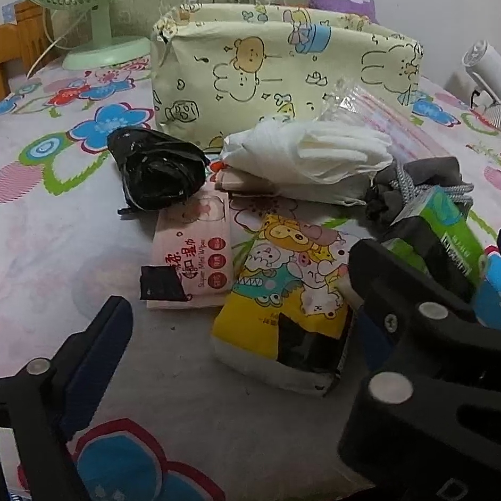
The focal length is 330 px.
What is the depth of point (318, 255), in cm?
13.8
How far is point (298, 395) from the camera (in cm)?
11.2
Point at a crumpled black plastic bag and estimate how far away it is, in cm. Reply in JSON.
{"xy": [156, 173], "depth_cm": 13.9}
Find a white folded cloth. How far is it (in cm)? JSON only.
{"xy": [308, 155], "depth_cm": 13.8}
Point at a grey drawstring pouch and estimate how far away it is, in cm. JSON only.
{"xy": [414, 186], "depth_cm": 15.3}
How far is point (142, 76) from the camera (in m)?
0.398
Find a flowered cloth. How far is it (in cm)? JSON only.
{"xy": [26, 245], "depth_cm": 16.6}
